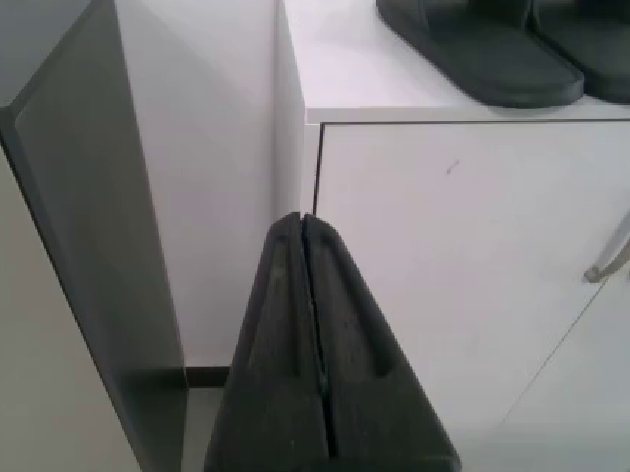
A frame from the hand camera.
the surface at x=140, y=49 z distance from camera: 556 millimeters
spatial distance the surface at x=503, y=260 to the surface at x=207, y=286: 551 millimeters
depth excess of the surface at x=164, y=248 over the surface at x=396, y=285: 329 millimeters
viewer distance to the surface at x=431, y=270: 435 millimeters
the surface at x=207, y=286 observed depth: 850 millimeters
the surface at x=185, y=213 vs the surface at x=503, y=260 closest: the surface at x=503, y=260
